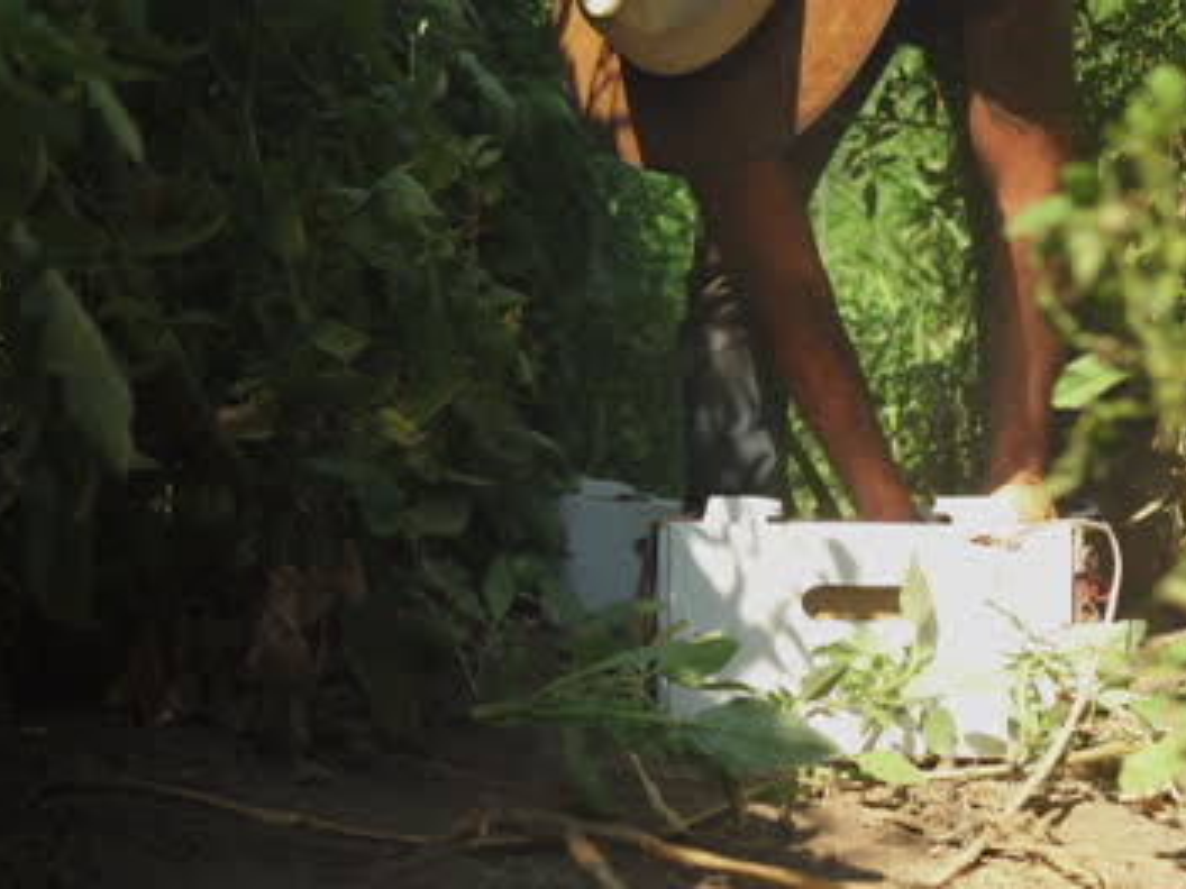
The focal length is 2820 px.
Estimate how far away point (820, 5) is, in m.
2.562
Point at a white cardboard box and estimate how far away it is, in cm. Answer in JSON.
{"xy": [827, 557], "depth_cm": 232.3}
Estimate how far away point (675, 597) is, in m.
2.339
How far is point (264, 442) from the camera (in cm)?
207.8
